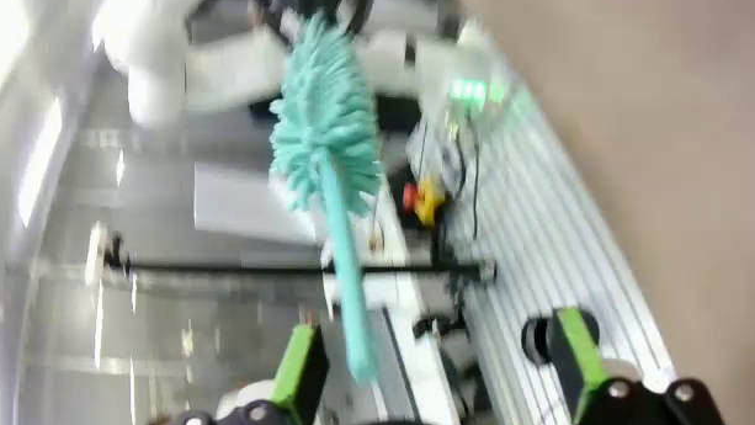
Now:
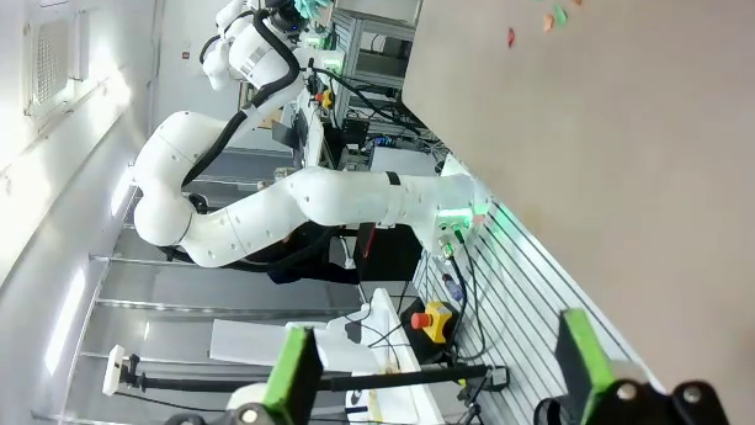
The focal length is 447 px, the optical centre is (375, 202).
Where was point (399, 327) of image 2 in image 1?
[388, 195]
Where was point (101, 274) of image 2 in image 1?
[79, 112]
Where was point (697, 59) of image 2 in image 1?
out of view
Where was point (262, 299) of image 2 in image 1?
[241, 140]
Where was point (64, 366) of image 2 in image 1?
[38, 216]
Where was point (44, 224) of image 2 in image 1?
[22, 65]
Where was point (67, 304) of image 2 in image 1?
[42, 146]
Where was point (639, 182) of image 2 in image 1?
[699, 136]
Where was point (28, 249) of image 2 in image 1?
[5, 93]
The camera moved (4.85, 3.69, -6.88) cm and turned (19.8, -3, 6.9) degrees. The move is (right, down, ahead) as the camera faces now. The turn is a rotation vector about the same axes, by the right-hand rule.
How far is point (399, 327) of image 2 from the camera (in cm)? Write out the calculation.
Same point in image 1: (388, 195)
Lens distortion: small
With the camera's turn undone = (388, 195) rotated by (-19.8, 3, -6.9) degrees = (422, 352)
Disparity in y = 352 - 327 = 25 px
Pixels from centre = 352 - 202 = 150 px
Depth = (focal length * move down - pixels from centre * move ahead) / disparity = (447 * 3.69 - 150 * (-6.88)) / 25 = (1649.43 - (-1032)) / 25 = 2681.43 / 25 = 107.3 cm
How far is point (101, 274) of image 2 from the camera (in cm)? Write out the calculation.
Same point in image 1: (79, 112)
Lens distortion: too large to triangulate
Estimated depth: about 340.8 cm
